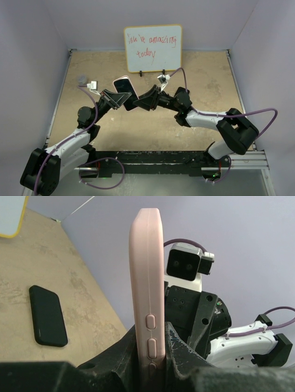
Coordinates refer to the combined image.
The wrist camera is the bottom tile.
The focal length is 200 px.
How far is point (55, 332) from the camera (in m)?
0.43
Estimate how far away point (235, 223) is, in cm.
76.7
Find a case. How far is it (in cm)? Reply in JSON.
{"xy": [147, 272], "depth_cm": 7.1}
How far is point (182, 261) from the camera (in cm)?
26.2
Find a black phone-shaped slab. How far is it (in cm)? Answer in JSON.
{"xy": [48, 315], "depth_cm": 44.2}
